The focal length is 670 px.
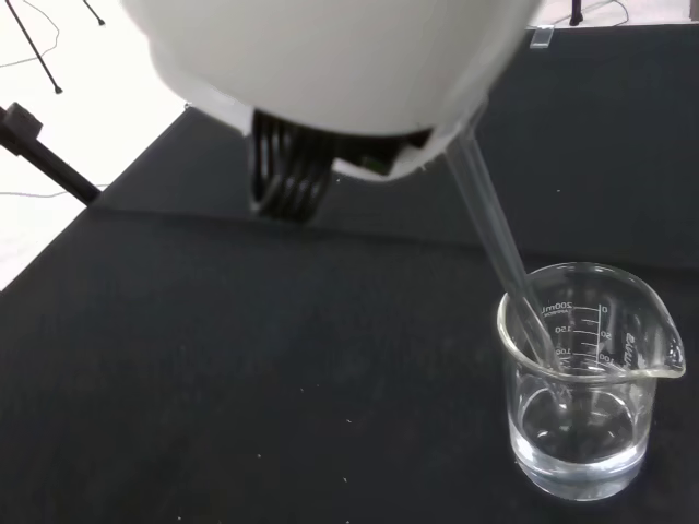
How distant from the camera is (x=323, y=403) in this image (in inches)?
15.76

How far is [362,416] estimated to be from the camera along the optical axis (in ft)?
1.272

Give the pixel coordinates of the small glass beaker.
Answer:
(584,393)

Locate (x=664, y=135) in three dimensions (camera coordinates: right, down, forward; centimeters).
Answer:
(24.3, -10.0, 52.6)

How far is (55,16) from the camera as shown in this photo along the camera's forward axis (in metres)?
3.583

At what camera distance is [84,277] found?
0.536 m

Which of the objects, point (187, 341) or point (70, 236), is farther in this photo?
point (70, 236)

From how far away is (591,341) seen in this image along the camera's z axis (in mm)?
330

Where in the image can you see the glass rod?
[498,236]

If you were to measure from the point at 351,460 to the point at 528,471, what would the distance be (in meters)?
0.094

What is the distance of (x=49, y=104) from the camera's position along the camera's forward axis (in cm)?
277.7

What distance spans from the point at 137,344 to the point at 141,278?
0.232 feet

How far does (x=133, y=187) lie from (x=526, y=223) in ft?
1.178

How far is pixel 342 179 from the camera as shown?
1.863 ft

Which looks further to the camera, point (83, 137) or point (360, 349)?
point (83, 137)

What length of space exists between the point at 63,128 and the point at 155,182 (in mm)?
2225

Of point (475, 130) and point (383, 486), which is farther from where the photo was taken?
point (475, 130)

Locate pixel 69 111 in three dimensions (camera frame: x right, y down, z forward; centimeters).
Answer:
(-113.1, -60.6, 268.9)

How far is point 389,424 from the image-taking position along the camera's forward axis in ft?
1.247
